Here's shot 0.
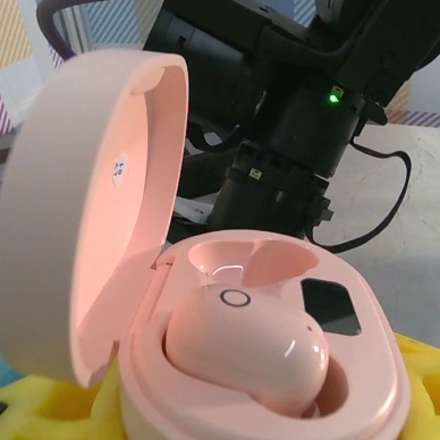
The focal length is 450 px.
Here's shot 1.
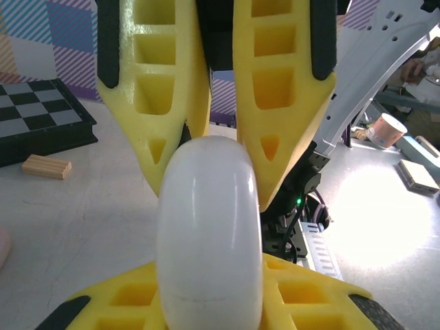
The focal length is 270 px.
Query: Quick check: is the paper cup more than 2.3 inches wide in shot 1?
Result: Yes.
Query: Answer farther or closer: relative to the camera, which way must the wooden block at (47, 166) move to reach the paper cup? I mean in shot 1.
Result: Farther.
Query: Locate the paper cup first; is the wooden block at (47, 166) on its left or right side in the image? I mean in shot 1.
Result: Left.
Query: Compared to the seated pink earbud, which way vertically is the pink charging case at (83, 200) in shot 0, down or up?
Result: Up.
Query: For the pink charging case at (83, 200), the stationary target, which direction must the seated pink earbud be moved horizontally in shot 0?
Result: Left.
